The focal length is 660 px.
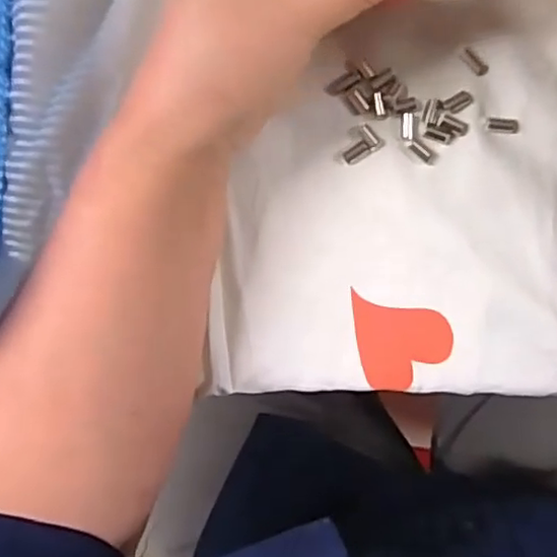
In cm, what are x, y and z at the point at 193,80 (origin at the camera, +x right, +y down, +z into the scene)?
(-2.9, -6.7, 21.8)

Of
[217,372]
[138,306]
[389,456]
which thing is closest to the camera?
[138,306]

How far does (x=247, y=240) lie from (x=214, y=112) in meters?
0.079

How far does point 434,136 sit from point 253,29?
0.322 ft

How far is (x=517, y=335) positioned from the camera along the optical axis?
281 mm

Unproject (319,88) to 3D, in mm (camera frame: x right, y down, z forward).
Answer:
(18, -82, 279)

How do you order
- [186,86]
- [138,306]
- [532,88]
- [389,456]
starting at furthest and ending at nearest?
[389,456] → [532,88] → [138,306] → [186,86]

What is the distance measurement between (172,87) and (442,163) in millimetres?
122

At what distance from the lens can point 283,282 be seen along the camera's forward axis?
29.1cm

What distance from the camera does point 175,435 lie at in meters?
0.278

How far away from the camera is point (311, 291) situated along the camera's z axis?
291 mm

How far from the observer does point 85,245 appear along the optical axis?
0.234m

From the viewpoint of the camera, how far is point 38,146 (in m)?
0.275

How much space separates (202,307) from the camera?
27.6 cm

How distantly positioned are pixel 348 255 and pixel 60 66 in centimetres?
14.5

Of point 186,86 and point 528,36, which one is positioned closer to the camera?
point 186,86

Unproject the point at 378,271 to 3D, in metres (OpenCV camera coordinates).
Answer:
(0.044, -0.003, 0.287)

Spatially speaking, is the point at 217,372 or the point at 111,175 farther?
the point at 217,372

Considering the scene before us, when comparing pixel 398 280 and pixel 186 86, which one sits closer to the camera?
pixel 186 86

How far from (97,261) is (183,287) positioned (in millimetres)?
36

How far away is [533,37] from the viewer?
0.266 metres

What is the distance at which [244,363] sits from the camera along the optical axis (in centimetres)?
29.8

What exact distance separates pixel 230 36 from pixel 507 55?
0.126m
